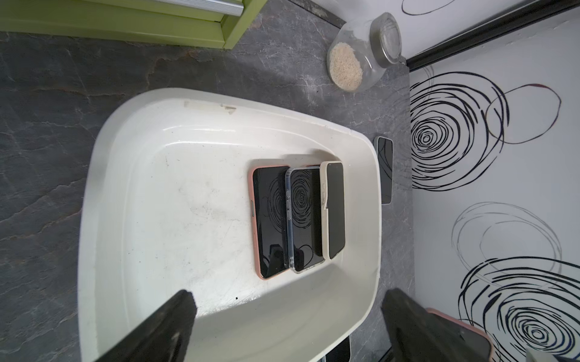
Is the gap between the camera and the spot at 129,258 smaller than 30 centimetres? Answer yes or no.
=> Yes
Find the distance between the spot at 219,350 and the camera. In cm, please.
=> I'd say 23.9 centimetres.
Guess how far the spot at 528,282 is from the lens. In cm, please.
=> It's 47.8 centimetres away.
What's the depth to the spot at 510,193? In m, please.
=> About 0.490 metres from the camera.
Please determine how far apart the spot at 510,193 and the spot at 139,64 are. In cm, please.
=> Approximately 76.1 centimetres.
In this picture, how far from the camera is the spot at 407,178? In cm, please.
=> Around 58.1 centimetres.
